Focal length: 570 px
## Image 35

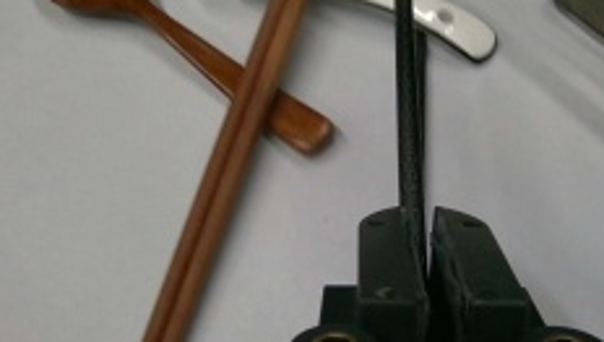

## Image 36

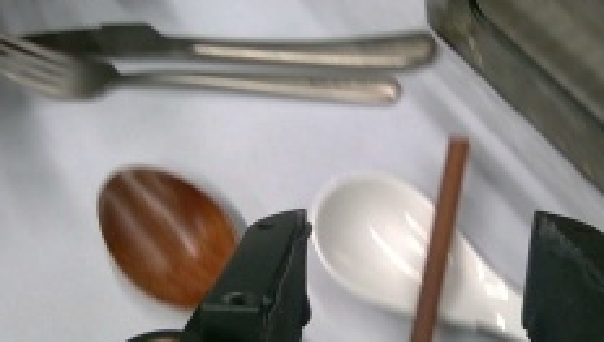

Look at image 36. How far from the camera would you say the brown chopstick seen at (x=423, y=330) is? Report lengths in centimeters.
17.2 cm
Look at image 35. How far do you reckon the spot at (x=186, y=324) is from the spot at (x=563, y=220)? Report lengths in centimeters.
11.7 cm
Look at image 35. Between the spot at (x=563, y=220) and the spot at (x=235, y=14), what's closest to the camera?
the spot at (x=563, y=220)
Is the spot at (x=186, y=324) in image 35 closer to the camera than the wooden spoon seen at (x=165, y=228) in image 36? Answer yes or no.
yes
